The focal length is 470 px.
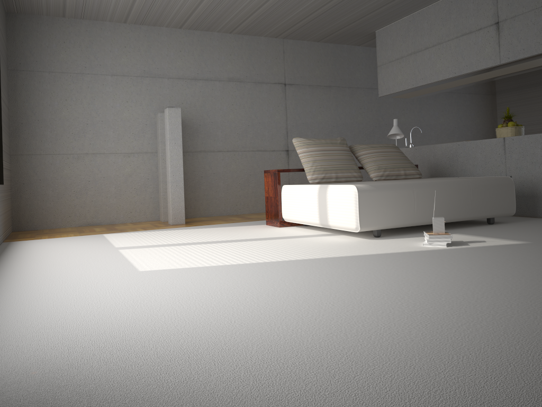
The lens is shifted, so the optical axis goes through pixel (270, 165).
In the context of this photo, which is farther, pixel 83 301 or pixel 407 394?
pixel 83 301

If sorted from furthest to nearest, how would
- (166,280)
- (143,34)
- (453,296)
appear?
1. (143,34)
2. (166,280)
3. (453,296)

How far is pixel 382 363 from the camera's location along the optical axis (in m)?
1.55

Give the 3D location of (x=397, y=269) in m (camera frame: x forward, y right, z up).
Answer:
(3.02, 0.81, -0.67)

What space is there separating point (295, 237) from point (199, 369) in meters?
3.28

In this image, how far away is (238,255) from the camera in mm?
3830

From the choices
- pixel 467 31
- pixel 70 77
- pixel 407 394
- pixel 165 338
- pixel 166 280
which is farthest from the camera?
pixel 70 77

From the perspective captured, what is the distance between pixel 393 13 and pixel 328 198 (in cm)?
409

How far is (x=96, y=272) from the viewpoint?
3.35m

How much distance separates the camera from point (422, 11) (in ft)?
24.0

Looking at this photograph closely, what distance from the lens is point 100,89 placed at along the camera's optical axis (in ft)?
23.7

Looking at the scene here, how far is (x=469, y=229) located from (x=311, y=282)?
275cm

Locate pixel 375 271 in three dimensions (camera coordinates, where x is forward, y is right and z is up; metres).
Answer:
(2.98, 0.66, -0.67)

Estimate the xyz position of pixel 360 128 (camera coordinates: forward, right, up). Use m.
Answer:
(9.24, 1.77, 0.74)

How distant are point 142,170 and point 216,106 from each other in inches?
65.3

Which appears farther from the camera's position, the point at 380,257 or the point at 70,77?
the point at 70,77

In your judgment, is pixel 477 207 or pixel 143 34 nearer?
pixel 477 207

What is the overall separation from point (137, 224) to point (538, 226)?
5233mm

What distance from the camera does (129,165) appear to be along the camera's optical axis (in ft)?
24.1

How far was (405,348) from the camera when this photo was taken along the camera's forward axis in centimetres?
167

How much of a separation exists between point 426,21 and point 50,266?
6.24 metres

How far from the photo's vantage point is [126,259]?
385 cm

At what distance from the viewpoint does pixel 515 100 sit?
10447 mm
